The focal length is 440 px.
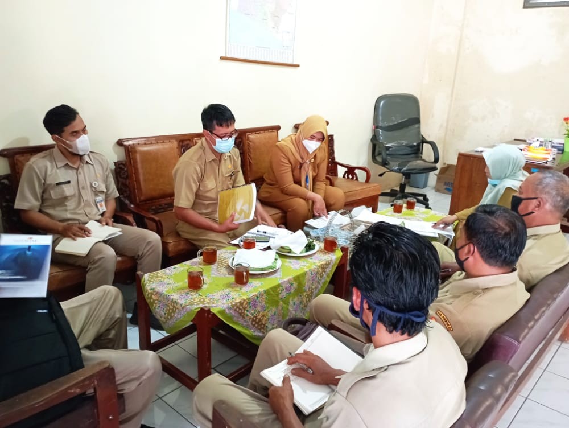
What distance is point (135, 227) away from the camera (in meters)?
2.62

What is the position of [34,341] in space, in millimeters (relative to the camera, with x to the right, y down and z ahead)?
(-731, 371, 1277)

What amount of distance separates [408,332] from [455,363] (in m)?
0.14

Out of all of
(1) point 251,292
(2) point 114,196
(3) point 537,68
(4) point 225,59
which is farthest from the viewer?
(3) point 537,68

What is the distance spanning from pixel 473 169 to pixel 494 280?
115 inches

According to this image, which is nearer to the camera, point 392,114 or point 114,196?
point 114,196

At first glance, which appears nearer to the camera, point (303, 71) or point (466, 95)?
point (303, 71)

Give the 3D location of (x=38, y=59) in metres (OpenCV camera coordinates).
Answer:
(-1.40, -0.88, 2.50)

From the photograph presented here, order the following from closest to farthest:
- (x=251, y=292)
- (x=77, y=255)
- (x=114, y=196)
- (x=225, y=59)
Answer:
(x=251, y=292) < (x=77, y=255) < (x=114, y=196) < (x=225, y=59)

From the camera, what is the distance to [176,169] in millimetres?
2643

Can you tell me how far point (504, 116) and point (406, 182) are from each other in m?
1.45

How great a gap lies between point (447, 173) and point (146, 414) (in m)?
4.98

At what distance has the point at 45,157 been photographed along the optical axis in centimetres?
243

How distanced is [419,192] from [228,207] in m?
3.78

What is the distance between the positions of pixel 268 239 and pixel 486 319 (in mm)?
1201

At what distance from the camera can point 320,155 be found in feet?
11.6

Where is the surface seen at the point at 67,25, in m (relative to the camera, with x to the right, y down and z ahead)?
(-1.27, -1.10, 2.56)

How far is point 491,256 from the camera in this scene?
1508 mm

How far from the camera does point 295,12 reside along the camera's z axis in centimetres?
376

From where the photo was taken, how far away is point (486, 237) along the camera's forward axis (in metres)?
1.52

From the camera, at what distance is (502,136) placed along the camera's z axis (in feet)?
17.4

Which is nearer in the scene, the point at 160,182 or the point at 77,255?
the point at 77,255

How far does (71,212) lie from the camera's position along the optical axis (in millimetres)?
2496
